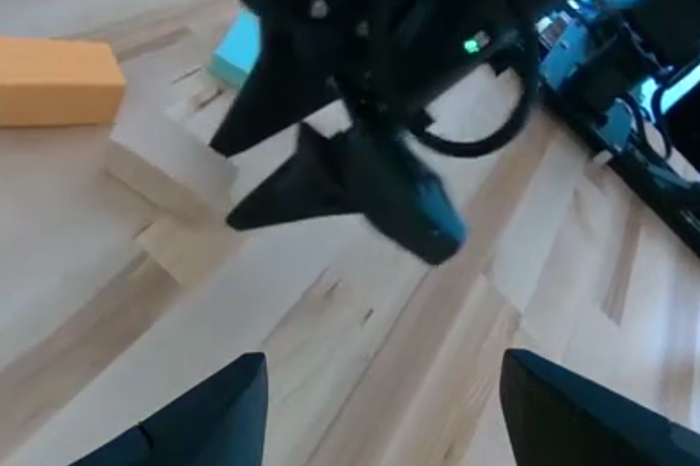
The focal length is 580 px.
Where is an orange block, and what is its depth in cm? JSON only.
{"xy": [52, 82], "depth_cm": 27.0}
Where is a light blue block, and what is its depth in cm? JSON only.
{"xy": [231, 47], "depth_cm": 37.1}
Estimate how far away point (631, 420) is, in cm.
7.5
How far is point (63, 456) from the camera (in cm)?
22.8
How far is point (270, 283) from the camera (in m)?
0.32
